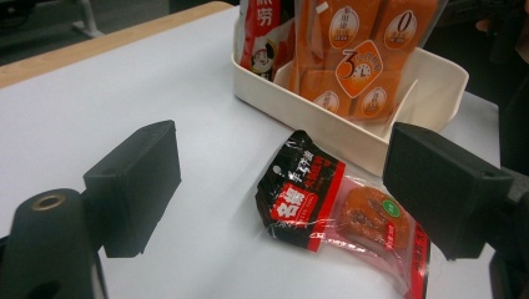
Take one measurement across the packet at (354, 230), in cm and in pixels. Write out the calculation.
Actual span: about 15.3 cm
Edges: (267, 169), (426, 281)
Apparent span = sqrt((426 - 267)^2 + (281 - 169)^2) = 194 px
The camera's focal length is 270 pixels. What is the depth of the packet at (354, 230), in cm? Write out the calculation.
Distance = focal length * actual span / apparent span = 270 * 15.3 / 194 = 21.3 cm
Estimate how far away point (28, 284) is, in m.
0.044
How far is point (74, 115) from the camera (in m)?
0.277
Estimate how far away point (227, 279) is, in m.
0.194
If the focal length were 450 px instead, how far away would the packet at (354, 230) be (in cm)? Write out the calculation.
Distance = focal length * actual span / apparent span = 450 * 15.3 / 194 = 35.5 cm
